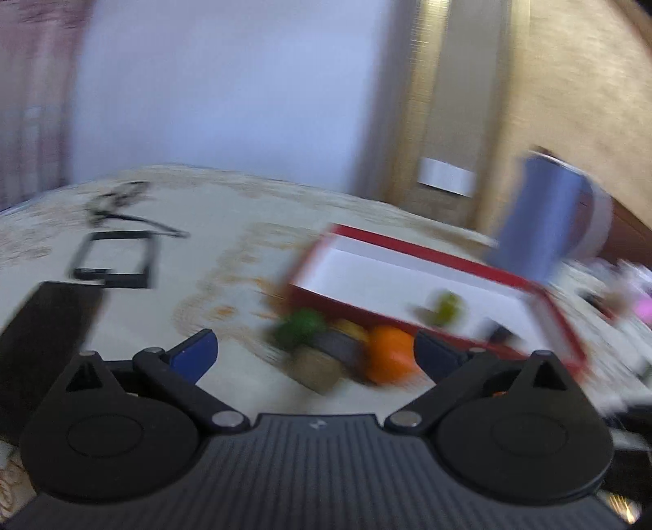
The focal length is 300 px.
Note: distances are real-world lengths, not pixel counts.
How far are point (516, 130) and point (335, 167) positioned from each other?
2.445ft

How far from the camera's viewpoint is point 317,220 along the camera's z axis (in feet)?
1.671

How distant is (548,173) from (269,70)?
855 millimetres

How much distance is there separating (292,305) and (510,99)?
1103 mm

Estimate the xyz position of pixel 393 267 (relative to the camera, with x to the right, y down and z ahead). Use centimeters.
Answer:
(9.9, 1.1, 39.3)

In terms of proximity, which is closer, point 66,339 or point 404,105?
point 66,339

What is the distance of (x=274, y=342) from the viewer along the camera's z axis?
0.221 m

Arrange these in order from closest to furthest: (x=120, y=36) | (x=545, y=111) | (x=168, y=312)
(x=168, y=312) → (x=120, y=36) → (x=545, y=111)

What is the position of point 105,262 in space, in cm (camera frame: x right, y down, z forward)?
(-22.3, 0.4, 26.3)

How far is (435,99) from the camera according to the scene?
0.838 metres

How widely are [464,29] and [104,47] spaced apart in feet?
4.278

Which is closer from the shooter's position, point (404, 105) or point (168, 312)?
point (168, 312)

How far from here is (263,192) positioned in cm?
60.5

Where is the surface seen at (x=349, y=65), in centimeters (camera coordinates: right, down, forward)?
(10.3, -63.9, 85.9)

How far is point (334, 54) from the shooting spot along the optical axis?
840 millimetres

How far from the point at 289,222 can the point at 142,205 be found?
0.801ft

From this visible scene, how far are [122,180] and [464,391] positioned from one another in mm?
667

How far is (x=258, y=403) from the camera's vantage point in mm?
171

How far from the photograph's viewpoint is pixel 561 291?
1.529 feet

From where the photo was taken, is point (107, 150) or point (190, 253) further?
point (107, 150)

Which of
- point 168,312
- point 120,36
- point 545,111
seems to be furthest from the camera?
point 545,111

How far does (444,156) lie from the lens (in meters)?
0.915

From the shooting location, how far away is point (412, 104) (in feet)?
2.705
